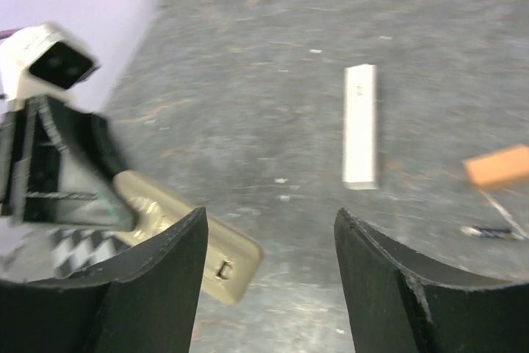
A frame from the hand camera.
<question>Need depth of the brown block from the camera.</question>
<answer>27.4 cm.</answer>
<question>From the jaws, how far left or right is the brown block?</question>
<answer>20.7 cm to the right.</answer>
